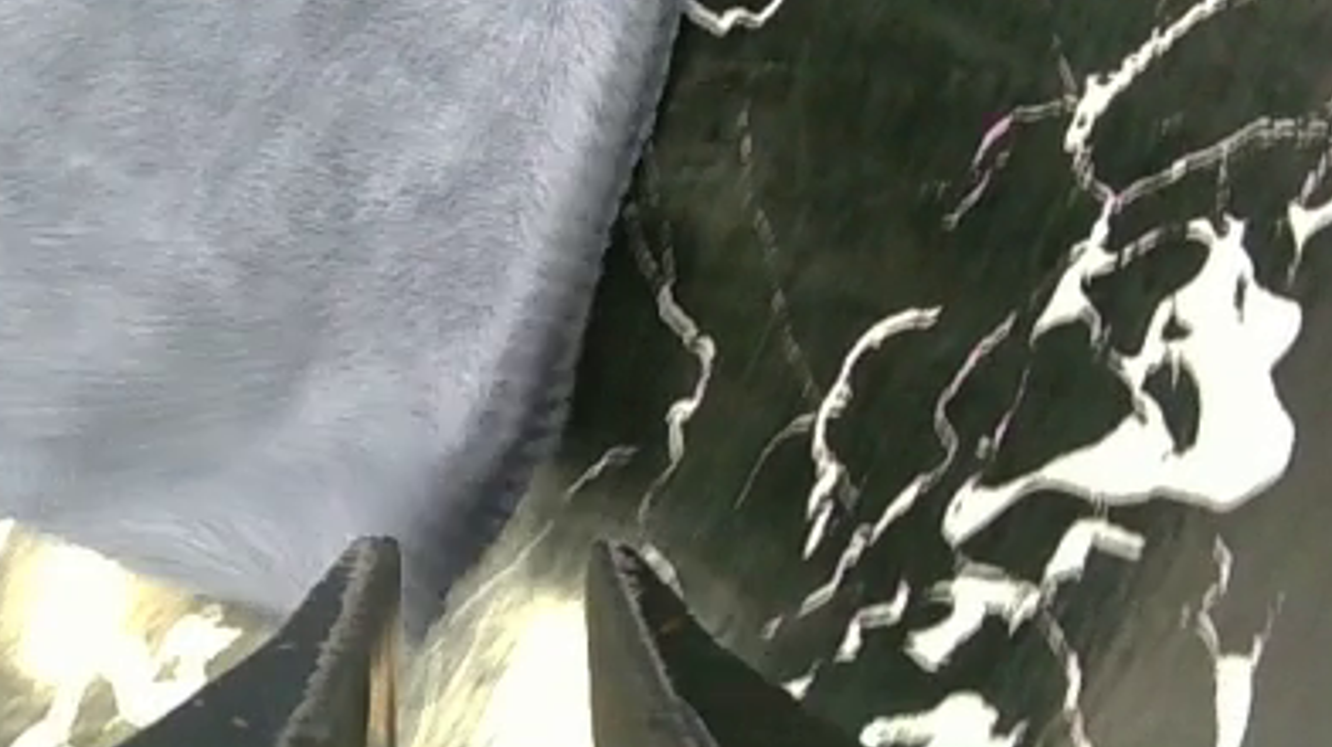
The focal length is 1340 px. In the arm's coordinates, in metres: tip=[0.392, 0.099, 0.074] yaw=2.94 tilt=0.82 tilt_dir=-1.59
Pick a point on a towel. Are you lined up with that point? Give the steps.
Towel: at (42, 42)
Going straight down, the gripper lands at: (573, 491)
Error right in the image ~ -0.086 m
Error up in the image ~ 0.073 m
Image right, in the arm's axes = (cos(yaw), sin(yaw)) = (cos(2.94), sin(2.94)) = (-0.980, 0.200)
Image up, in the arm's axes = (-sin(yaw), cos(yaw)) = (-0.200, -0.980)
Move = error right * image right + error up * image up = -0.086 * (-0.980, 0.200) + 0.073 * (-0.200, -0.980) = (0.070, -0.089) m
Target = tip + move = (0.392, 0.099) + (0.070, -0.089) = (0.462, 0.010) m
Length of the move = sqrt(0.070**2 + (-0.089)**2) = 0.113 m
Lined up (within 0.02 m)? 0.113 >= 0.02, so no
